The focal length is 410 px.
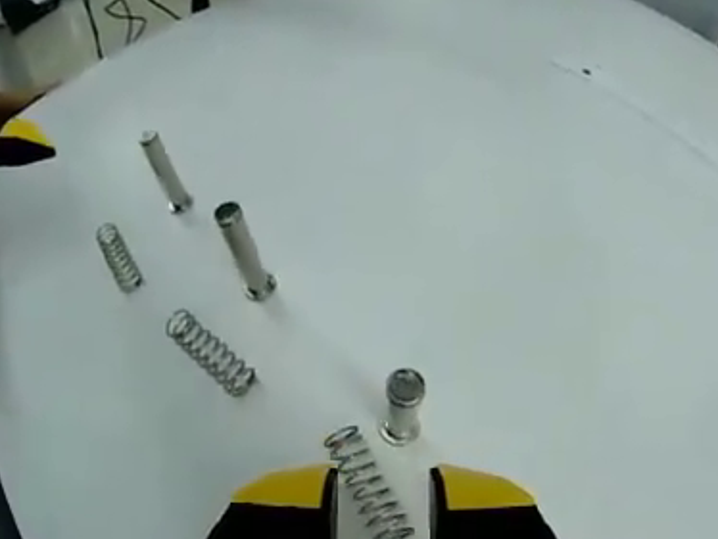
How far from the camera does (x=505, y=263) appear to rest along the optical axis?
0.680ft

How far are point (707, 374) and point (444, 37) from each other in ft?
1.308

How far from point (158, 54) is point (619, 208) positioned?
0.517 meters

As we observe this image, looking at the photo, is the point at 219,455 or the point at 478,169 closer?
the point at 219,455

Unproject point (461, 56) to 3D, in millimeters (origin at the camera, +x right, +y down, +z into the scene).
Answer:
(100, -213, 356)

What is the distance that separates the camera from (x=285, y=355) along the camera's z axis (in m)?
0.182

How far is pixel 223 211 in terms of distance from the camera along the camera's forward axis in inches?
6.27

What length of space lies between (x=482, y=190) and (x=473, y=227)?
0.033 m

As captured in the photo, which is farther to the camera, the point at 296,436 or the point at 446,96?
the point at 446,96

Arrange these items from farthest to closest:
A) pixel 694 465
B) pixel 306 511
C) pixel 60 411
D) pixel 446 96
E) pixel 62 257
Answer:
pixel 446 96, pixel 62 257, pixel 60 411, pixel 694 465, pixel 306 511

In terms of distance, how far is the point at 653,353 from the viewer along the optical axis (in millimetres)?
170

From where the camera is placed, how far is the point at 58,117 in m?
0.358

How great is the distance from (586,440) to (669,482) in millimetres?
54

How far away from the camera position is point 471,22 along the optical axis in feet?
1.379

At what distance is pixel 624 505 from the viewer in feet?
0.421

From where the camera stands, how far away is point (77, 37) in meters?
2.349

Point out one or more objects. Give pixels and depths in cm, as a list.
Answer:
- spring [371, 490]: 14.5 cm

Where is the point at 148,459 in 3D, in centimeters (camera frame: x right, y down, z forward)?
(-9.7, 8.5, 15.3)
